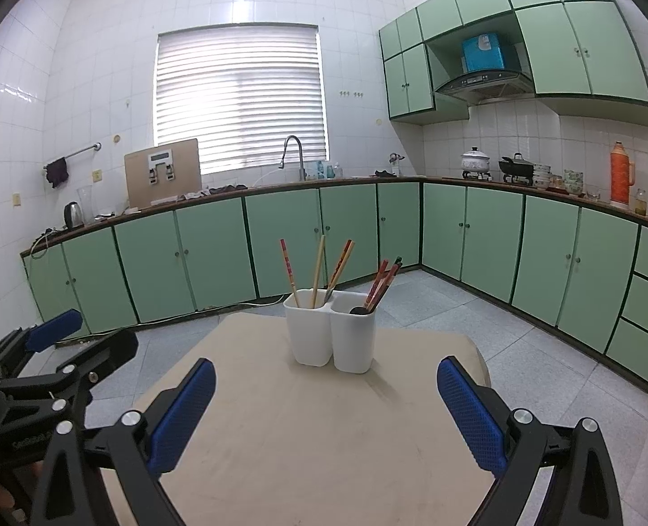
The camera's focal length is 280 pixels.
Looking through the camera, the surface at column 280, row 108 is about two hundred five centimetres away.
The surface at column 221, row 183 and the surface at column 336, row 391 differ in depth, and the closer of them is the surface at column 336, row 391.
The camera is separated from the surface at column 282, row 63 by one hundred ninety-three centimetres.
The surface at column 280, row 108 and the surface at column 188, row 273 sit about one hundred fifty-two centimetres from each other.
